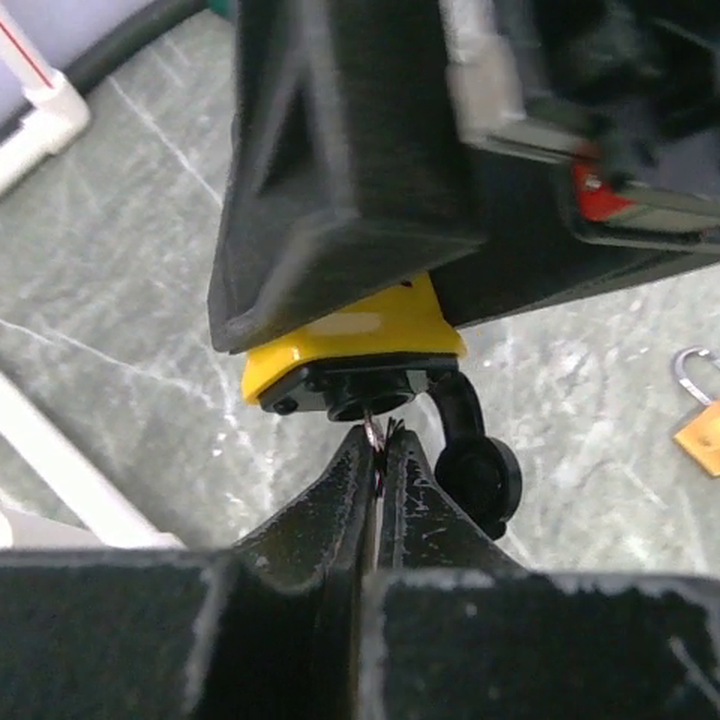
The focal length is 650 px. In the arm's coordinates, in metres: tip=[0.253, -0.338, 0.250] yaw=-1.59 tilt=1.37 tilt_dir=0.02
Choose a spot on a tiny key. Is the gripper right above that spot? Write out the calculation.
Tiny key: pixel (377, 435)
Spot straight below the gripper: (388, 440)
Offset right in the picture ≈ 0.000 m
Offset up in the picture ≈ -0.005 m
Picture right, in the arm's axes = (cos(yaw), sin(yaw)) = (cos(-1.59), sin(-1.59)) = (-0.019, -1.000)
Picture up, in the arm's axes = (-sin(yaw), cos(yaw)) = (1.000, -0.019)
Move = offset right · picture right + offset up · picture up = 0.000 · (-0.019, -1.000) + (-0.005) · (1.000, -0.019) = (-0.005, 0.000) m
Goal = tip + move = (0.253, -0.338) + (-0.005, 0.000) = (0.248, -0.338) m
Distance to move = √((-0.005)² + 0.000²) = 0.005 m
Lined up (within 0.02 m)? 0.005 < 0.02, so yes
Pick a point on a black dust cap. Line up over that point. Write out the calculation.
Black dust cap: pixel (476, 473)
Spot straight below the gripper: (388, 440)
Offset right in the picture ≈ 0.019 m
Offset up in the picture ≈ -0.008 m
Picture right, in the arm's axes = (cos(yaw), sin(yaw)) = (cos(-1.59), sin(-1.59)) = (-0.019, -1.000)
Picture up, in the arm's axes = (-sin(yaw), cos(yaw)) = (1.000, -0.019)
Move = offset right · picture right + offset up · picture up = 0.019 · (-0.019, -1.000) + (-0.008) · (1.000, -0.019) = (-0.008, -0.019) m
Goal = tip + move = (0.253, -0.338) + (-0.008, -0.019) = (0.245, -0.357) m
Distance to move = √((-0.008)² + (-0.019)²) = 0.021 m
Lined up already (within 0.02 m)? 0.021 ≥ 0.02, so no
